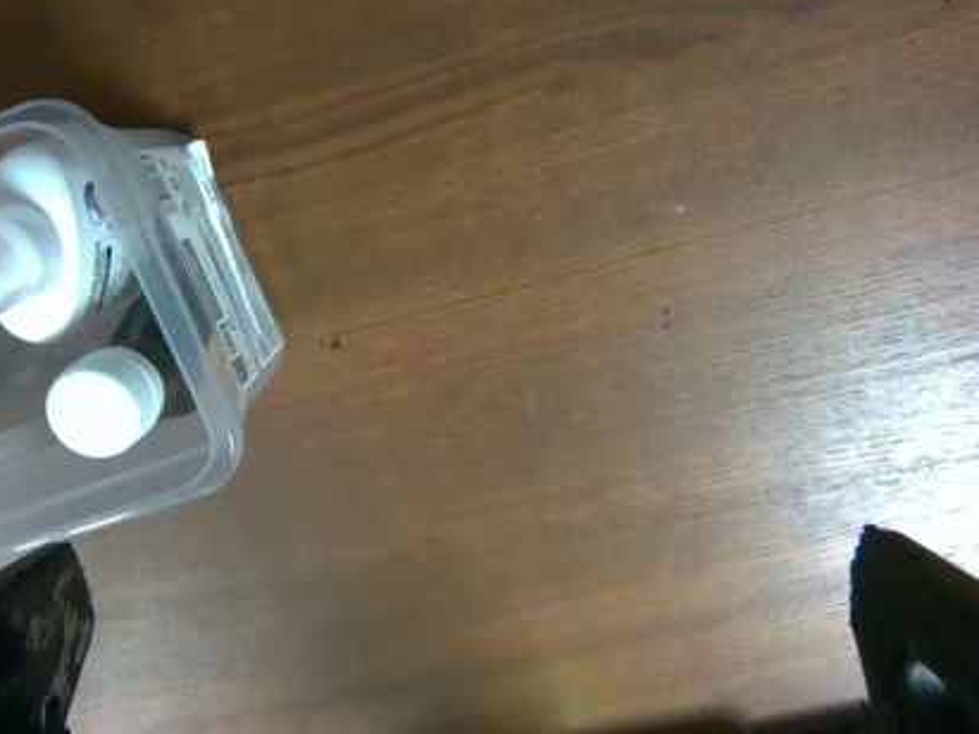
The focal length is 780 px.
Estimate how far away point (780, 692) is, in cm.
36.2
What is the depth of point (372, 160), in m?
0.319
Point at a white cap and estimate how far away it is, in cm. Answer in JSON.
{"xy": [103, 403], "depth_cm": 22.9}
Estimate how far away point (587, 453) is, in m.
0.342
